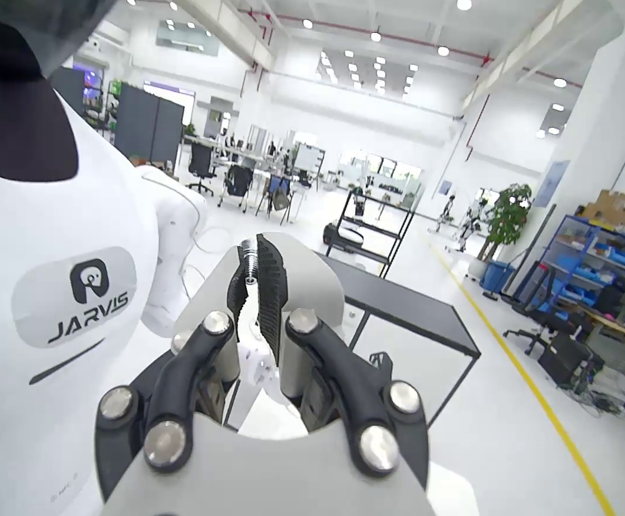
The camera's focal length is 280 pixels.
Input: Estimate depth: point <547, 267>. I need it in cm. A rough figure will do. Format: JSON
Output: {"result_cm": 450}
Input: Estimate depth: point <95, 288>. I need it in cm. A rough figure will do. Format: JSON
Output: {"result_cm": 20}
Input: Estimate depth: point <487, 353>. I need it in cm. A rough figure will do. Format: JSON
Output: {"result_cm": 315}
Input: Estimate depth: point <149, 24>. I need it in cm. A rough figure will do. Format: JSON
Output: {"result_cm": 573}
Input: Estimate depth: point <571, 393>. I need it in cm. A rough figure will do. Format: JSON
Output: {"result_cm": 292}
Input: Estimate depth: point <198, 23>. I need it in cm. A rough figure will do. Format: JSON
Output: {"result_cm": 543}
